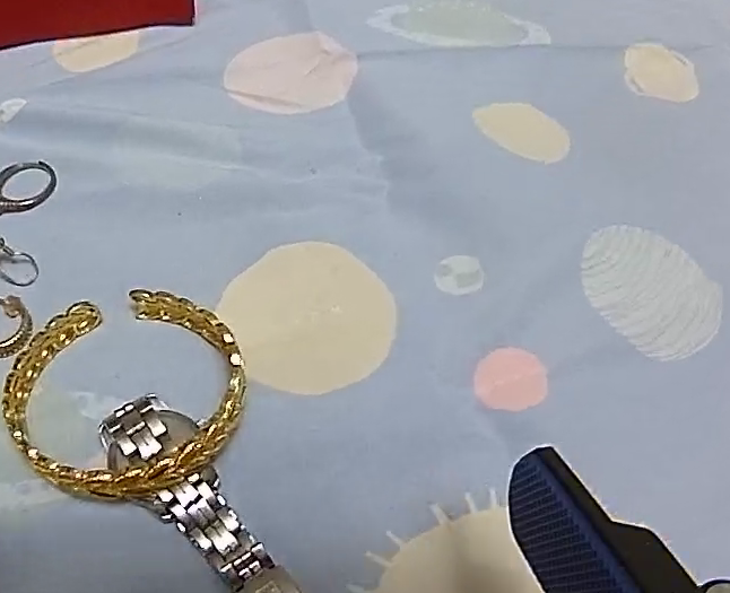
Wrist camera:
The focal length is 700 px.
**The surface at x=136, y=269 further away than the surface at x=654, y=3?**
nope

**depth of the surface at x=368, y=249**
194 millimetres

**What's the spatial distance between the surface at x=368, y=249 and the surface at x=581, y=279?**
62 millimetres

